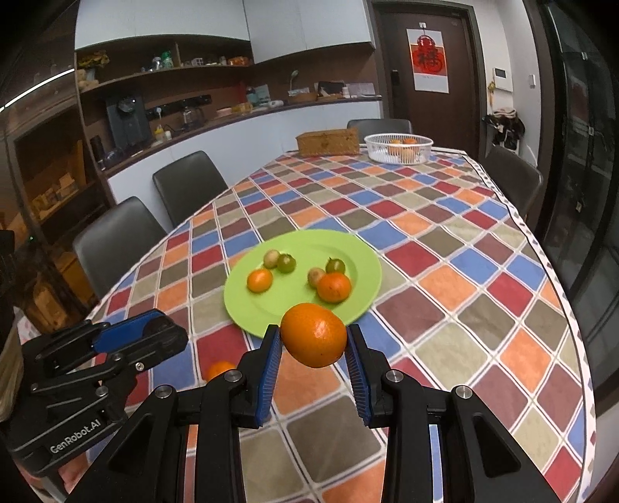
the spot at 333,89 depth value = 1.654 metres
camera-to-spot at 281,130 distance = 1.865 metres
the spot at 389,245 rearward offset from the spot at 367,312 = 0.099 metres
the spot at 189,100 range from camera = 1.324 metres
